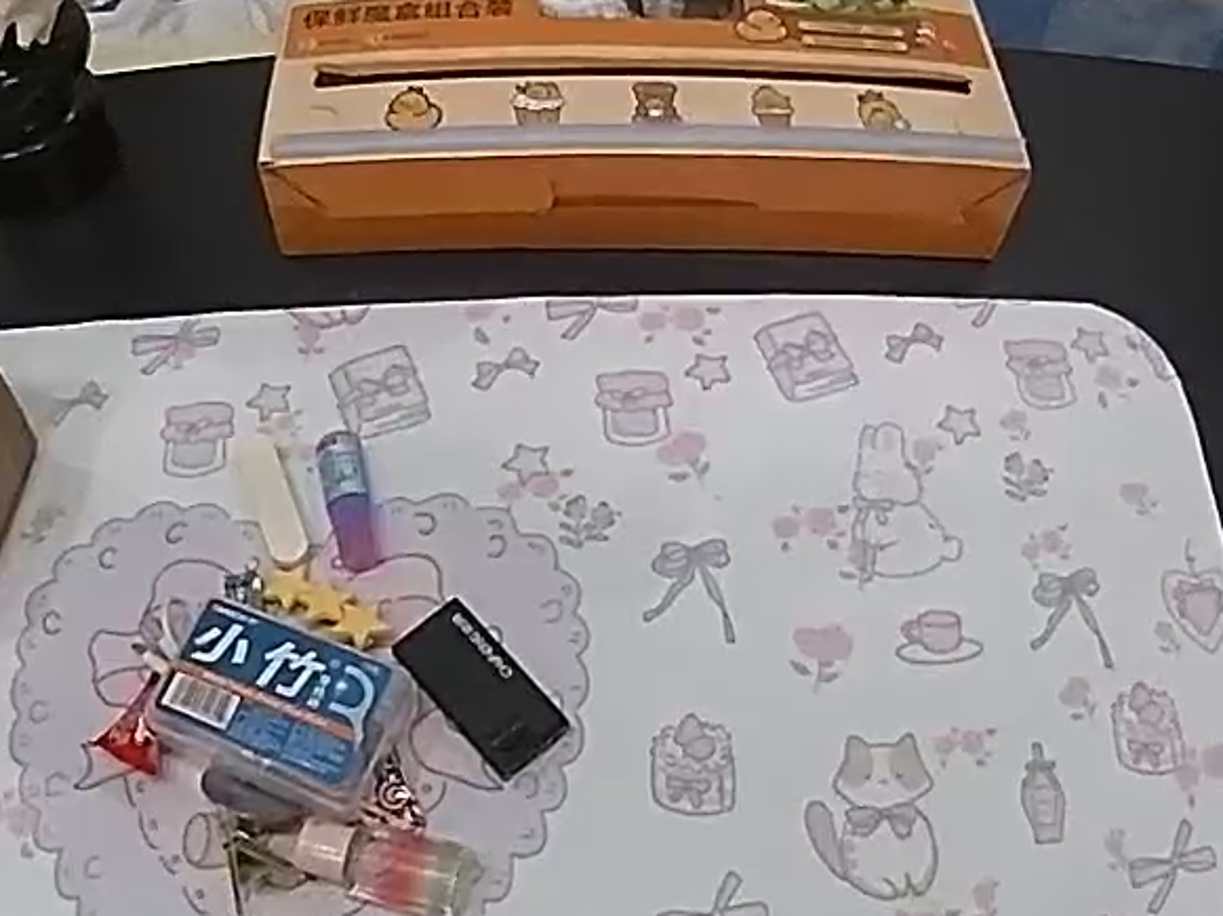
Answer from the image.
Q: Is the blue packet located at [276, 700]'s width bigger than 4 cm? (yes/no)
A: Yes.
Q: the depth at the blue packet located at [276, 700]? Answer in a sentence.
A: It's about 45 cm away.
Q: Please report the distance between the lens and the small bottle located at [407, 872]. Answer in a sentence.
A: The camera is 45 cm from the small bottle located at [407, 872].
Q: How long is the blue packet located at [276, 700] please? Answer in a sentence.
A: It measures roughly 8 cm.
